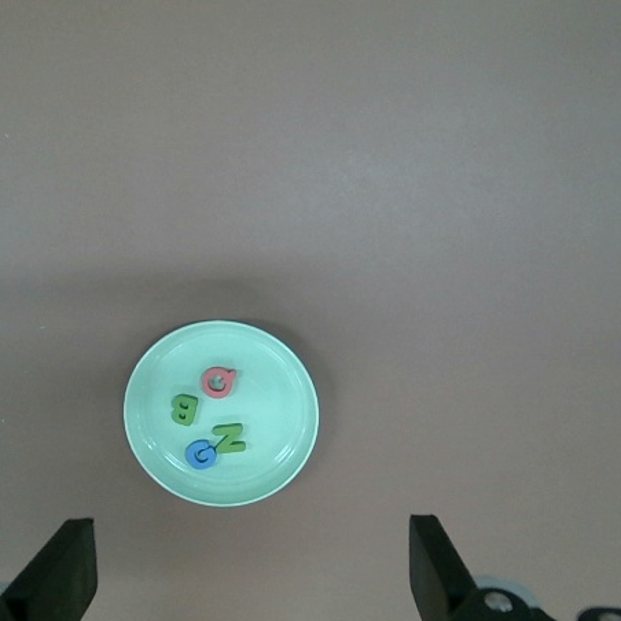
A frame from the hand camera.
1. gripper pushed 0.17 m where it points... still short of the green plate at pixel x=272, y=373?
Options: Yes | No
Yes
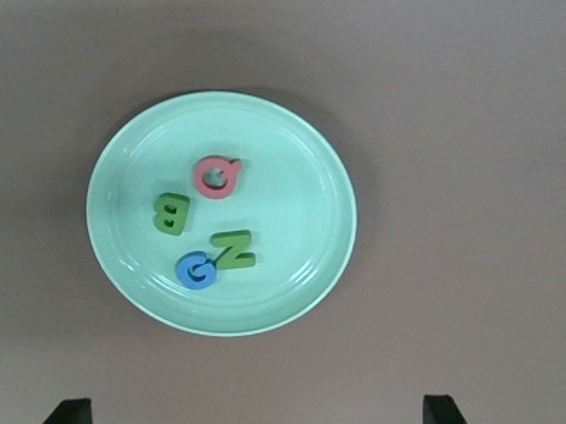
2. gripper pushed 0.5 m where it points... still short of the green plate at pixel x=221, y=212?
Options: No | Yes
No
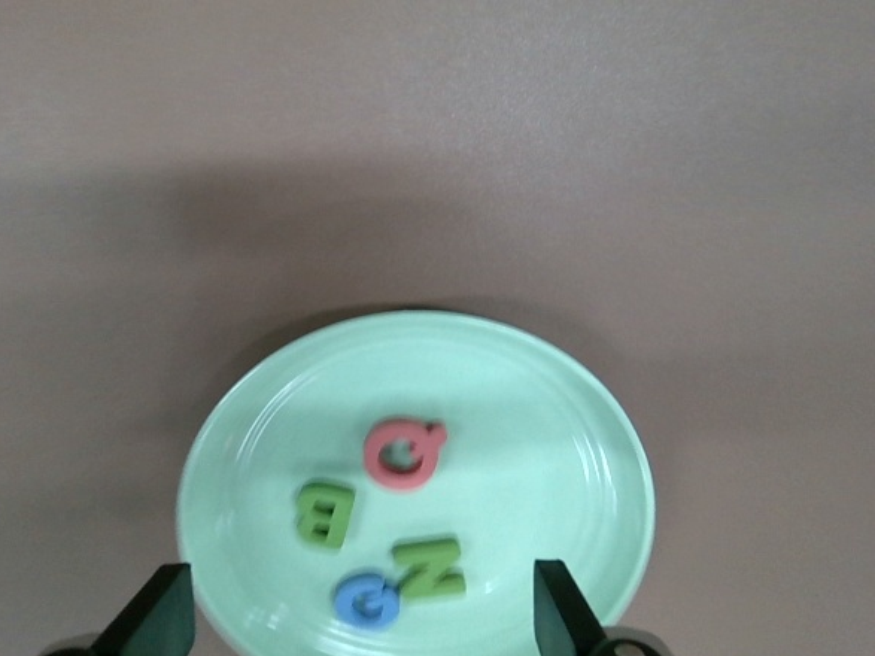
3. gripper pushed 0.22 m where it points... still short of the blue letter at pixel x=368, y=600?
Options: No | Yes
No
